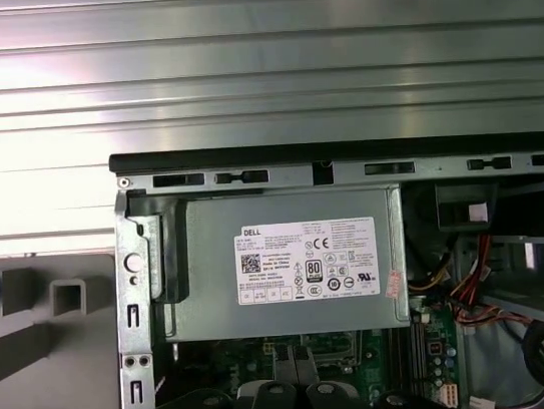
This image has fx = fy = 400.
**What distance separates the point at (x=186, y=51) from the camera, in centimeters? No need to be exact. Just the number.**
39

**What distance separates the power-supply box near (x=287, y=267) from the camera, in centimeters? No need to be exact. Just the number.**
22

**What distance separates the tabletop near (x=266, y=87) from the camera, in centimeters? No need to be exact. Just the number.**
39

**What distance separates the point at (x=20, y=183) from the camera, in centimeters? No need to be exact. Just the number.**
37

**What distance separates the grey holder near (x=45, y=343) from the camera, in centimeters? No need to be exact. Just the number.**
35

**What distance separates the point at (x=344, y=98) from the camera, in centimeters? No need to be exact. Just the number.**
39

